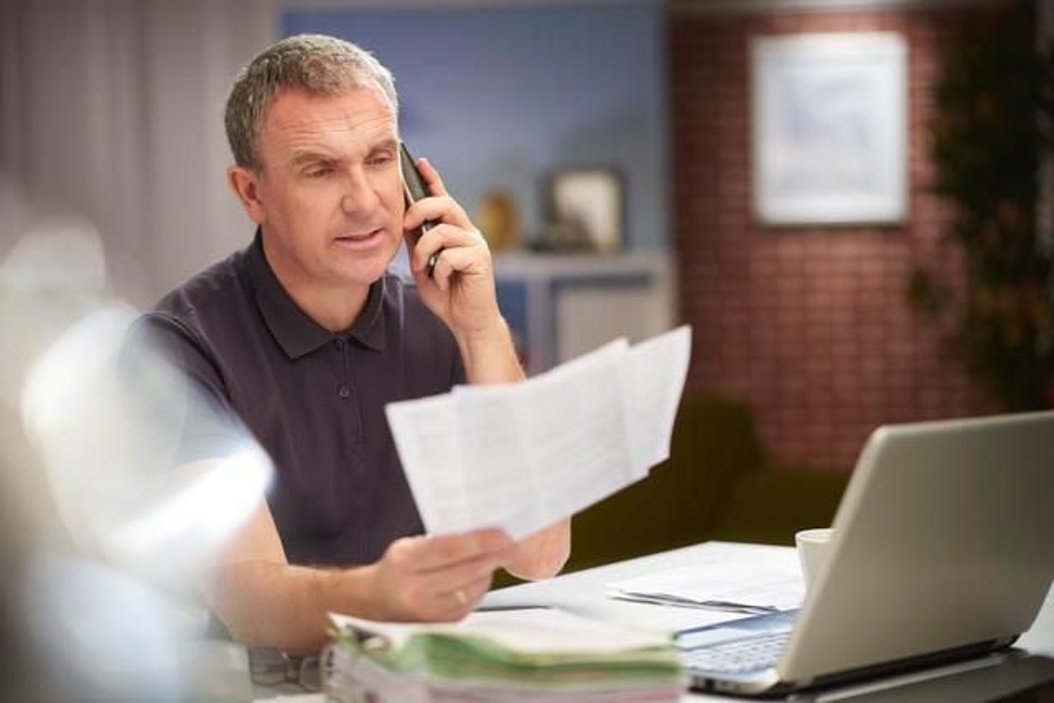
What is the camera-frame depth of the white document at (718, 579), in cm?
259.3
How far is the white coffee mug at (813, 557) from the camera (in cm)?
237.4
